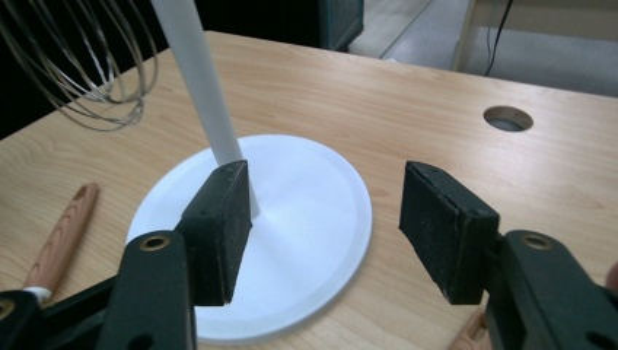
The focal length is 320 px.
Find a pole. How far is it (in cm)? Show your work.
Position in the image: (197, 72)
Edges: (186, 84), (216, 72)
Span in pixels = sqrt((216 - 186)^2 + (84 - 72)^2) = 32 px
Actual span ≈ 1.8 cm
Distance = focal length * actual span / span in pixels = 320 * 1.8 / 32 = 18.0 cm
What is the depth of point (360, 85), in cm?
42.6
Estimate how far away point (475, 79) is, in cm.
41.4
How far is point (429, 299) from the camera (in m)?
0.220
